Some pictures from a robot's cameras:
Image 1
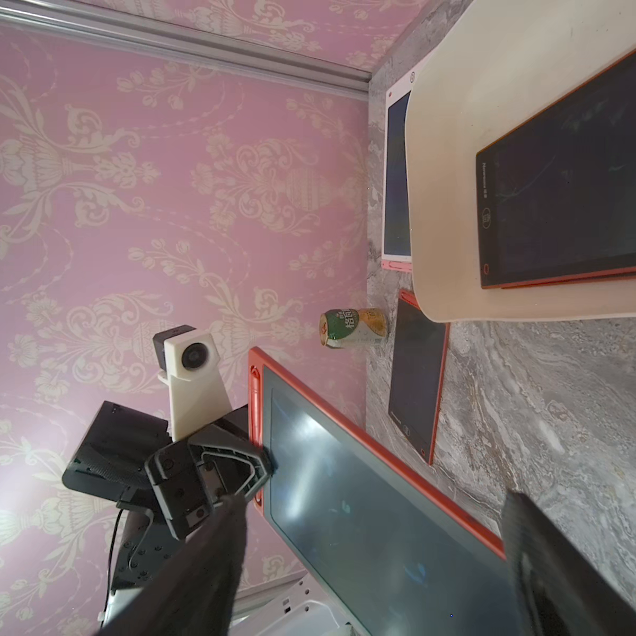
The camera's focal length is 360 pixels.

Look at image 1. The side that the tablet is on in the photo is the right.
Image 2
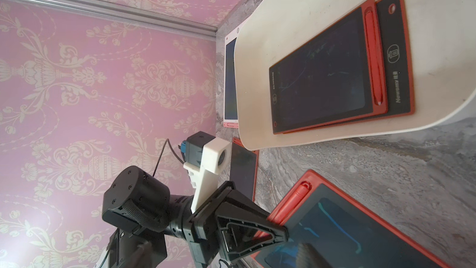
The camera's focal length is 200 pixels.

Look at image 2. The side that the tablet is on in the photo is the right.
